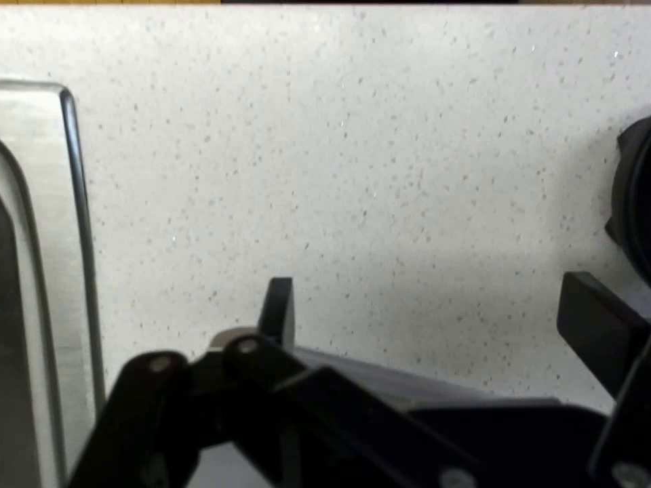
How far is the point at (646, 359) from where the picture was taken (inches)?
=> Approximately 4.1 in
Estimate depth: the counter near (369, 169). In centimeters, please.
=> Approximately 29.3 cm
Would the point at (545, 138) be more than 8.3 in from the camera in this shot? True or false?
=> True
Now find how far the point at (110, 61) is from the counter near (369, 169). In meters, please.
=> Approximately 0.162 m
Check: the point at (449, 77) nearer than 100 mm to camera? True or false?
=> False
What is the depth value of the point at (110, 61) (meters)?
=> Approximately 0.288 m
